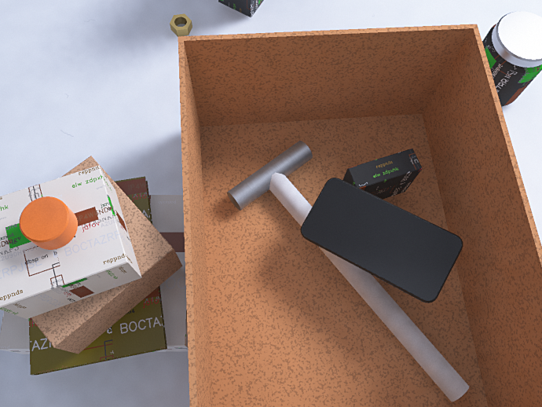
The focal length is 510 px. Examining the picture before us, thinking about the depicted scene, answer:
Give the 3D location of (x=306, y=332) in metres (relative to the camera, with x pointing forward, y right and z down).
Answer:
(0.562, 0.039, 0.142)

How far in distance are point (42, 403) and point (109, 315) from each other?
0.154 m

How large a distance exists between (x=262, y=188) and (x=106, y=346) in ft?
0.782

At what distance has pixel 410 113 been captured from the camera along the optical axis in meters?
0.663

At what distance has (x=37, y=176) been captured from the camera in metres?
0.618

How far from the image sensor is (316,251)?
1.950ft

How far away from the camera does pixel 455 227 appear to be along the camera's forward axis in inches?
23.12

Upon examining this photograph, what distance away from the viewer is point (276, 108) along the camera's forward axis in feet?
2.036

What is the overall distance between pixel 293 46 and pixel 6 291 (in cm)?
33.7

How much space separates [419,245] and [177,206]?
25.5cm

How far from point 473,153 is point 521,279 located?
142 mm

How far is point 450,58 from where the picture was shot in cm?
55.5

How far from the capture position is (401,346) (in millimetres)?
560

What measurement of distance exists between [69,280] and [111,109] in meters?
0.327

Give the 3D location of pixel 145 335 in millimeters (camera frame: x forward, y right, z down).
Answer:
(487, -118, 124)

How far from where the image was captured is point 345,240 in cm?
52.8

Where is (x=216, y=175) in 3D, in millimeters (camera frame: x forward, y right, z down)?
(624, -66, -34)

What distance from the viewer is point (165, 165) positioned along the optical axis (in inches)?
24.78
